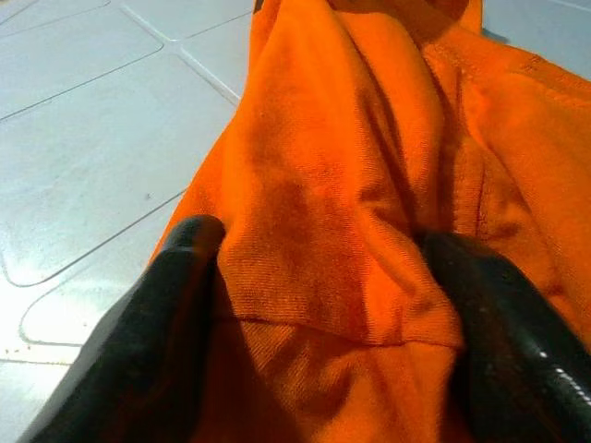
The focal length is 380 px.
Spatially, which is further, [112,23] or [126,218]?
[112,23]

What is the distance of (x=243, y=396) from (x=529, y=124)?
11.2cm

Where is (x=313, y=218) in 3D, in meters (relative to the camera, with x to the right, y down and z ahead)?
(0.004, -0.001, 0.091)

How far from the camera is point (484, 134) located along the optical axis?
124 mm

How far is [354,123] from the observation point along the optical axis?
0.101 m

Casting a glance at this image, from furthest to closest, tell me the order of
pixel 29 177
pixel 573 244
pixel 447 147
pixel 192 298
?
pixel 29 177
pixel 447 147
pixel 573 244
pixel 192 298

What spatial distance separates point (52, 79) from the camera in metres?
0.186

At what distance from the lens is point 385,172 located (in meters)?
0.095

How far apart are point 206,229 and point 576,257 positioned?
8.6 centimetres

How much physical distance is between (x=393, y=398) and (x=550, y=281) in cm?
5.2

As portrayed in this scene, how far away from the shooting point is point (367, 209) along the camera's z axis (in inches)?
3.50

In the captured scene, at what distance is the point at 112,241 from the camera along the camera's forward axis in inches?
4.74

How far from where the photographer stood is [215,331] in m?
0.076

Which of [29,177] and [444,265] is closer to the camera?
[444,265]

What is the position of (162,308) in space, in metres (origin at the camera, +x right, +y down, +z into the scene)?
(-0.023, 0.015, 0.062)

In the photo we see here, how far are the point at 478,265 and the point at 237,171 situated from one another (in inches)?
2.37

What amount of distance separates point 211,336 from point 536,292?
61 millimetres

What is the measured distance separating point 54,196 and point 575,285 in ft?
0.524

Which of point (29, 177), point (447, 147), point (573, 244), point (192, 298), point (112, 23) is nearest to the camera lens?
point (192, 298)

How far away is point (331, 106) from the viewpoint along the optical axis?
0.109m

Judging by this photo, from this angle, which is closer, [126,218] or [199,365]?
[199,365]

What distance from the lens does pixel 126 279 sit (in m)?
0.112

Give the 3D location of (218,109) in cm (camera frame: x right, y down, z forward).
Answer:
(-3.6, -5.0, 16.7)
